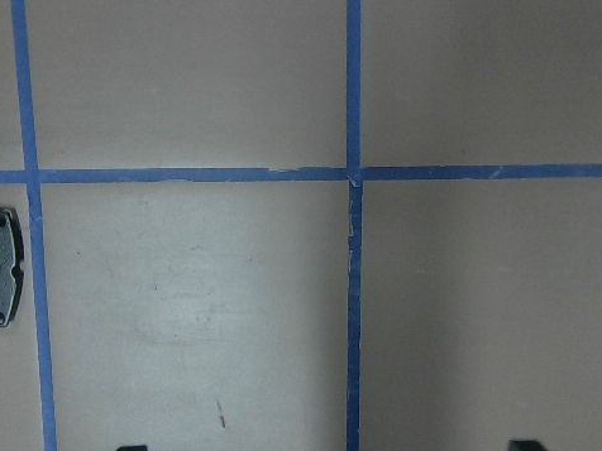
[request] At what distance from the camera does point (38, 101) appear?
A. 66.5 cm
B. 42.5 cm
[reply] B.
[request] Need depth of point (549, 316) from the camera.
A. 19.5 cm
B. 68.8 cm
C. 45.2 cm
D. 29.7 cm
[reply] C.
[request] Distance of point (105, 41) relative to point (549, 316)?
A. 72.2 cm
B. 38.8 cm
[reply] B.
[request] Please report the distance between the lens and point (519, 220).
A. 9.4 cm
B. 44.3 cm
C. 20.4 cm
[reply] B.
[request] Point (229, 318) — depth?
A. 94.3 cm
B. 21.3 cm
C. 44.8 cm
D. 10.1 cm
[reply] C.
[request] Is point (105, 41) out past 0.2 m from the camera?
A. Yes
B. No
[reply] A.
